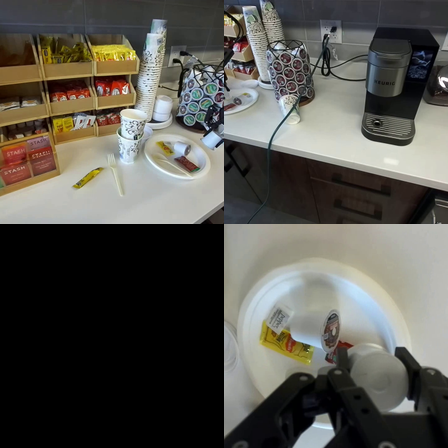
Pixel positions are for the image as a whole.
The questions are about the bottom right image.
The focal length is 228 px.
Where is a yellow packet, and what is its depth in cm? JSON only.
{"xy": [286, 343], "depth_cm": 30.6}
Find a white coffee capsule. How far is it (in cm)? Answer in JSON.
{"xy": [380, 379], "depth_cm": 14.1}
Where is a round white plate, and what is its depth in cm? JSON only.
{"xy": [358, 297], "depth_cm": 25.5}
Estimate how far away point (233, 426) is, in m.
0.416
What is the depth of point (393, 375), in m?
0.140
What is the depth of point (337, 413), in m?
0.105
